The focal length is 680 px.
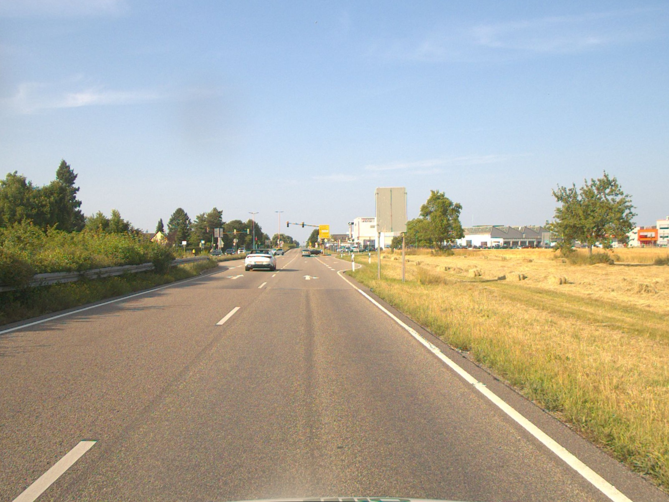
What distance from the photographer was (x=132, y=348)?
10.0 metres

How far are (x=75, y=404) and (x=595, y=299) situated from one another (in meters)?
19.3

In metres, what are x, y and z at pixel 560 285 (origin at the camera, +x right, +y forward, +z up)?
(10.07, 30.37, -1.44)

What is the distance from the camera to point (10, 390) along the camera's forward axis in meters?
7.02

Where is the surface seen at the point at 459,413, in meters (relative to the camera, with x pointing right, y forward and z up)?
(1.17, 6.34, -1.45)

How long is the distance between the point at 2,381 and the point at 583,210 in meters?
47.4

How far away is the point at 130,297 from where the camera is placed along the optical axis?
20.1m

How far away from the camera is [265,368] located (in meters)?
8.55

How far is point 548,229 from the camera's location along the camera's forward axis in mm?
52909

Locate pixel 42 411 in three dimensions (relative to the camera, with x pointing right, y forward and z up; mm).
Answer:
(-2722, 6236, -1420)

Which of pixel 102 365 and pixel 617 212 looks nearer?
pixel 102 365

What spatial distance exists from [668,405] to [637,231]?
47.1 metres

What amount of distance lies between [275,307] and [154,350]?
743cm

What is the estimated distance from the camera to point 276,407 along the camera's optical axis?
6.55 m

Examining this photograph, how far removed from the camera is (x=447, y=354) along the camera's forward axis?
9.79m

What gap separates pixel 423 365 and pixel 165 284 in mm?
20107

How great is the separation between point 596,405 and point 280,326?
7.47m

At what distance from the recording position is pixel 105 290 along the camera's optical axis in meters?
19.9

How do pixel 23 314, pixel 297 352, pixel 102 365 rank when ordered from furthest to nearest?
pixel 23 314 > pixel 297 352 > pixel 102 365

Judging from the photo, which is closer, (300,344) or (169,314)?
(300,344)

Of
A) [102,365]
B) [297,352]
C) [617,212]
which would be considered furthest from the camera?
[617,212]

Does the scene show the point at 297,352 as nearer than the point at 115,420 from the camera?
No

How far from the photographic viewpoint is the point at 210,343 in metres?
10.7
